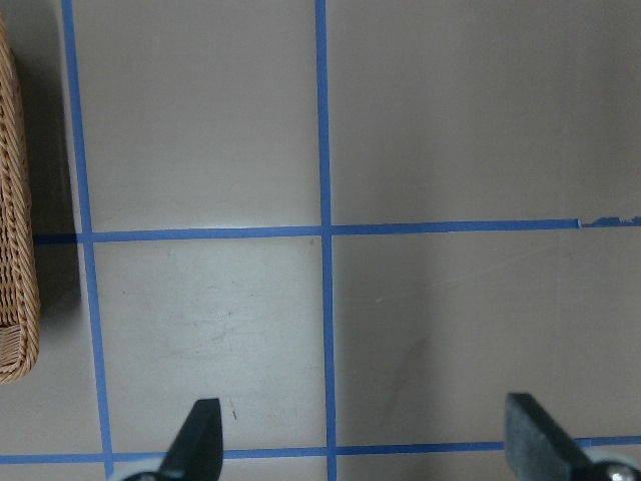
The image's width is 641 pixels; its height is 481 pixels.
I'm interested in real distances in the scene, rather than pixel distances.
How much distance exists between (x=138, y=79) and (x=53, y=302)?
9.52 inches

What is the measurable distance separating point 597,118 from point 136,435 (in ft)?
1.887

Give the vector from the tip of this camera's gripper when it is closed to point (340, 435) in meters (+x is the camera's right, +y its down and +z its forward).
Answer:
(0.004, 0.152, 0.337)

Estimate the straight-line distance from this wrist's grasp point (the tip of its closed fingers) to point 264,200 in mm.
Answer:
326

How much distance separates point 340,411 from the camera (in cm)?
49.4

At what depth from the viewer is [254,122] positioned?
17.83 inches

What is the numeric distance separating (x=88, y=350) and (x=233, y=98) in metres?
0.299

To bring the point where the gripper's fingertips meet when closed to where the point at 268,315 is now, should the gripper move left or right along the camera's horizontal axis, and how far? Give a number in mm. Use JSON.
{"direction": "left", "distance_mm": 70}

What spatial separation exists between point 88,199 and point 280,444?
32.3cm

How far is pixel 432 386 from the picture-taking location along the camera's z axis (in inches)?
19.33

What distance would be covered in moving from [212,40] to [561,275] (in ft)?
1.373

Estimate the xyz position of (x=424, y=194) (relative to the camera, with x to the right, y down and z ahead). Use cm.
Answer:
(9.9, -4.5, 46.4)

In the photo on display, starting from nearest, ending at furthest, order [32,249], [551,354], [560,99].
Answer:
[32,249] < [560,99] < [551,354]

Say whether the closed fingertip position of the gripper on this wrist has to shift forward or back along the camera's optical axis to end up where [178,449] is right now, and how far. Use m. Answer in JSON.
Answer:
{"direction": "back", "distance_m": 0.045}

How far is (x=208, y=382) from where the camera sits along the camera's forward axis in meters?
0.488

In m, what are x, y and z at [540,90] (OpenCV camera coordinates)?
(0.210, -0.145, 0.451)

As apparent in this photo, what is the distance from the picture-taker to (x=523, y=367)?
48.9 centimetres

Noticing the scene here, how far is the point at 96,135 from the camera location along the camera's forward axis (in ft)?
1.487

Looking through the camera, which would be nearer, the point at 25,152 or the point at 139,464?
the point at 25,152

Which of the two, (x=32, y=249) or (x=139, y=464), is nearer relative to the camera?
(x=32, y=249)

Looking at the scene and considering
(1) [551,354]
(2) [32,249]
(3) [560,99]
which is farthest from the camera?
(1) [551,354]

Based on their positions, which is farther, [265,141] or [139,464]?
[139,464]

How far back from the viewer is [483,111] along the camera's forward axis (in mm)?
454

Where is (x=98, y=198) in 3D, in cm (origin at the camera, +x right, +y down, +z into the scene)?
(-22.6, -4.1, 46.2)

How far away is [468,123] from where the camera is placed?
45.5 cm

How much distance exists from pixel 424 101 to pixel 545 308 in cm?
24.6

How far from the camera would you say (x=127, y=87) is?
0.448m
